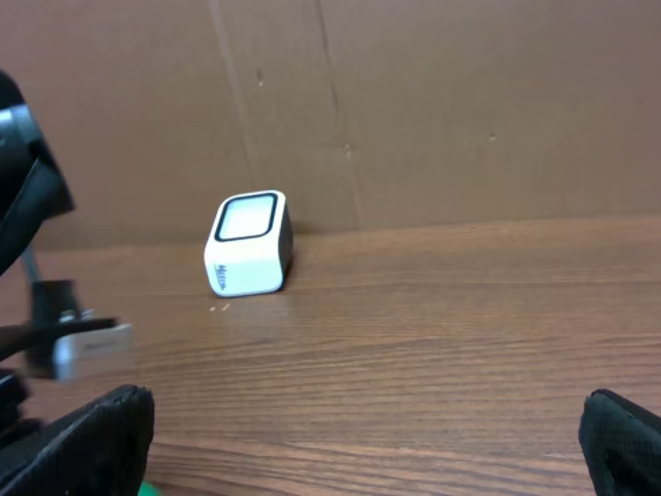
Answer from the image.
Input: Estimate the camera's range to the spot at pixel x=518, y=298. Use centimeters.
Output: 42.8 cm
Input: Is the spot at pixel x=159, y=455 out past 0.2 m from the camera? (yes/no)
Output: yes
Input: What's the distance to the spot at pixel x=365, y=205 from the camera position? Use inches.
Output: 25.3 in
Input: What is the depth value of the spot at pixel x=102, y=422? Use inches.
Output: 3.2 in
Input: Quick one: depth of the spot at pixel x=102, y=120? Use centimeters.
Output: 70.6 cm
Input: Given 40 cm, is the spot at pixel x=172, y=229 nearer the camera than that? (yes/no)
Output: no
